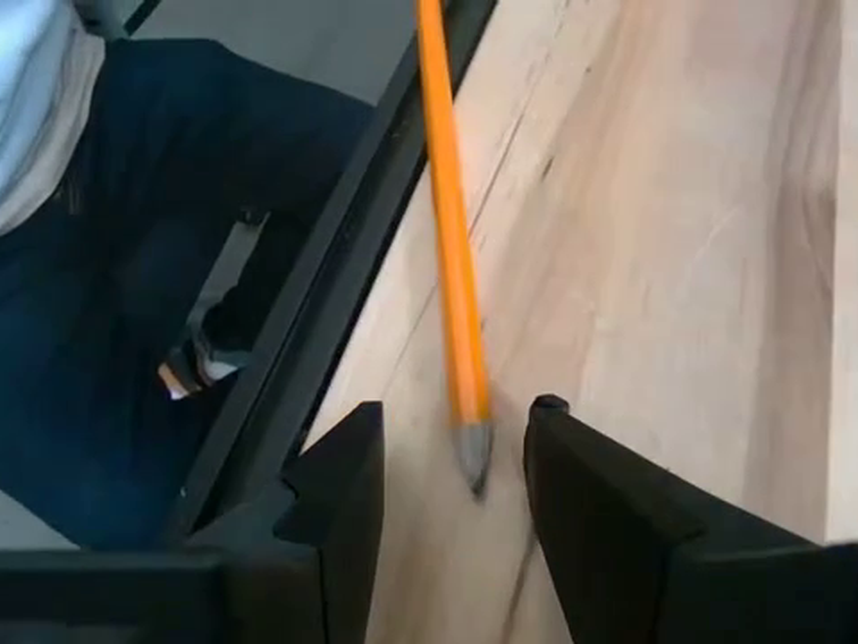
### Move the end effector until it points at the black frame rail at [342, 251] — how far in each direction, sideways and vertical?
left: 27 mm; up: 22 mm

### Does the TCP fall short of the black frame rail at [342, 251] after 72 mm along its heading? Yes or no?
no

